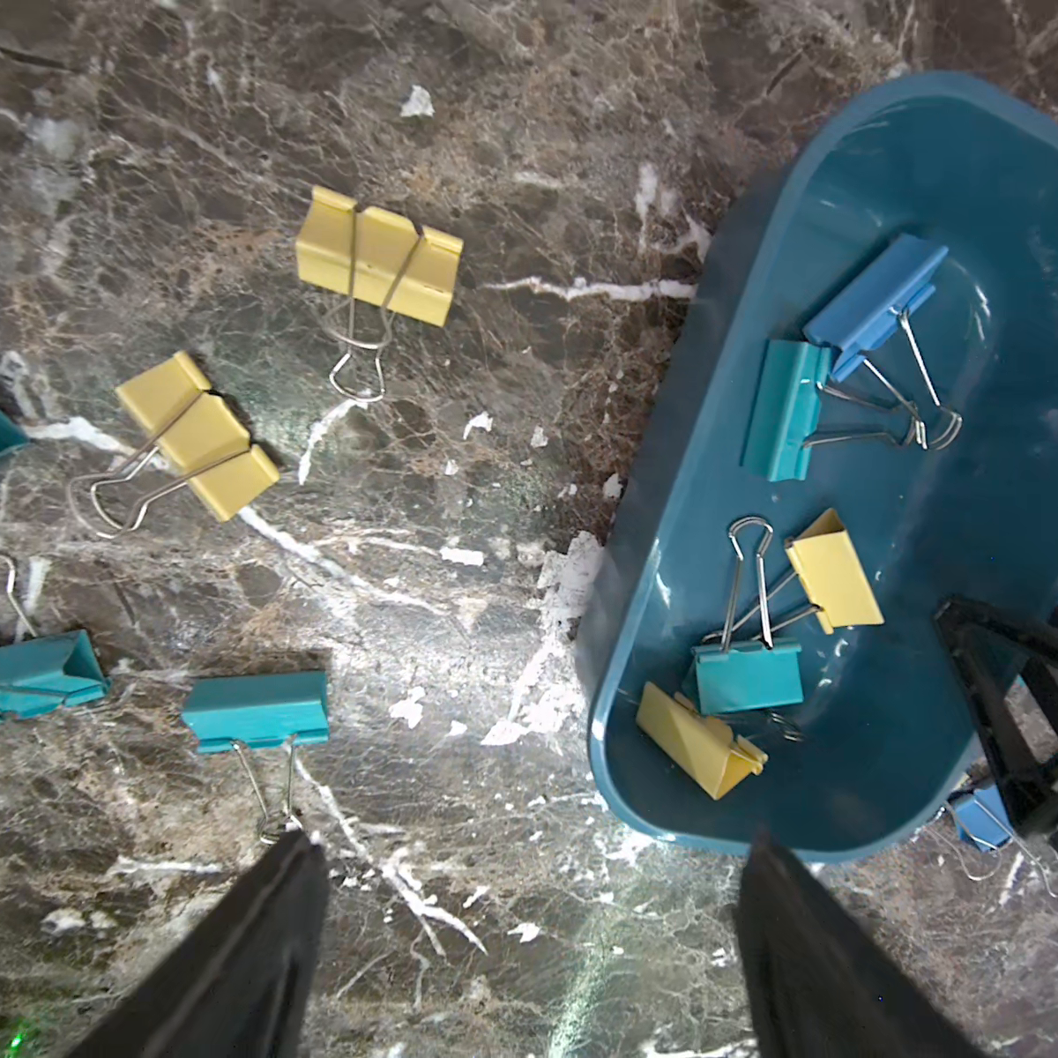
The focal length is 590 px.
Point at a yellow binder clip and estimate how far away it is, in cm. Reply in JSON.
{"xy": [174, 406], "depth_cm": 19.6}
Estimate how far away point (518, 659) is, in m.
0.26
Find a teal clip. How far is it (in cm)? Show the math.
Pixel: (750, 674)
Opposite edges: (731, 525), (752, 709)
Size in the image = √((752 − 731)² + (709 − 525)²) = 185 px
True size ≈ 7.7 cm
Depth = focal length × true size / size in the image = 590 × 7.7 / 185 = 24.6 cm
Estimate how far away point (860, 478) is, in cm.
26.2
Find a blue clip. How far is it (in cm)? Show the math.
Pixel: (257, 711)
Opposite edges: (182, 717), (326, 708)
Size in the image = √((326 − 182)² + (717 − 708)²) = 144 px
True size ≈ 5.2 cm
Depth = focal length × true size / size in the image = 590 × 5.2 / 144 = 21.3 cm
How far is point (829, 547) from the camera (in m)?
0.26
